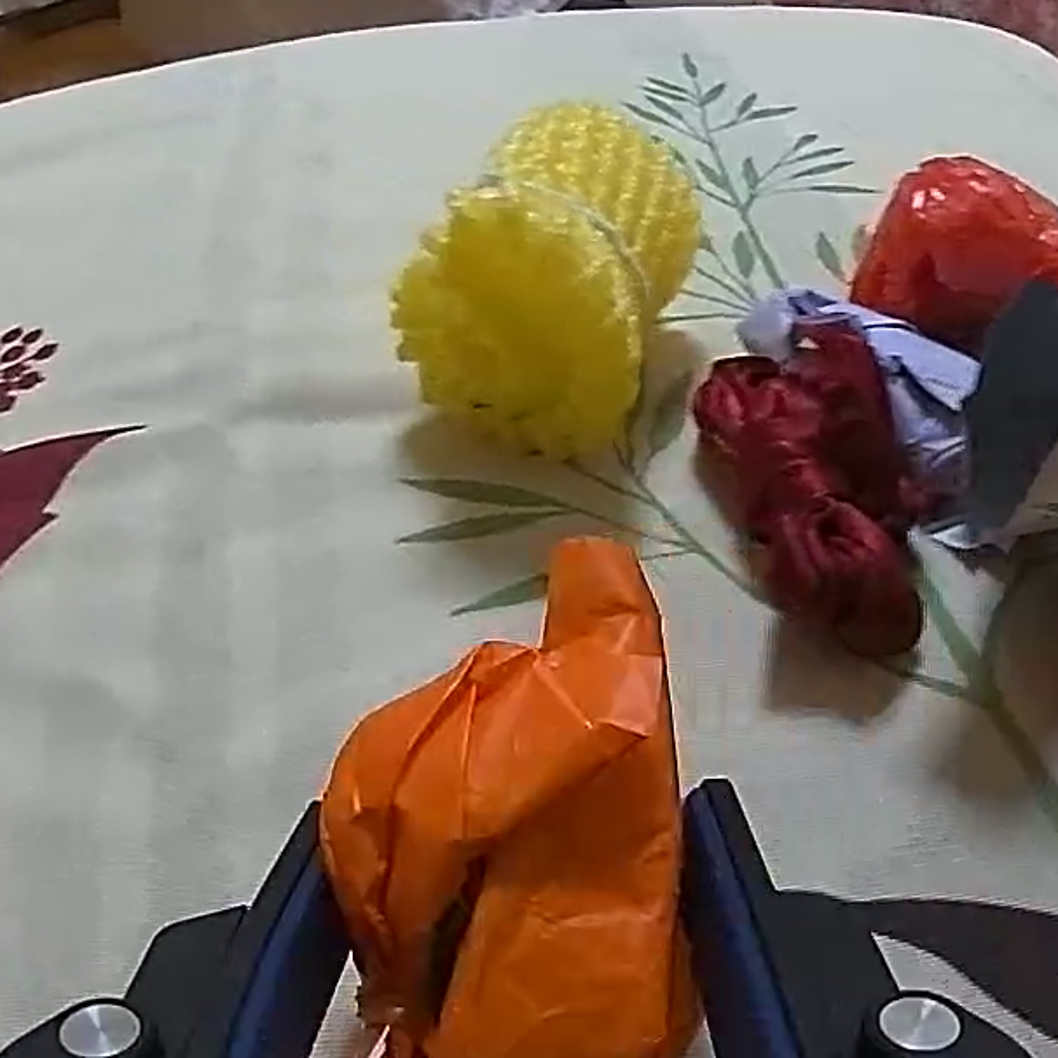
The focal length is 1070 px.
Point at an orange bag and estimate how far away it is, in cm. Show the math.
Position in the image: (496, 824)
Edge pixels: (328, 873), (679, 842)
Size in pixels = sqrt((679 - 328)^2 + (873 - 842)^2) = 352 px
Physical size: about 3.5 cm
Depth = focal length * physical size / size in pixels = 1070 * 3.5 / 352 = 10.6 cm
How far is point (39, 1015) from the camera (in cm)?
13.1
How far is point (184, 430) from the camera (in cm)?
21.6
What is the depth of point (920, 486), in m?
0.182
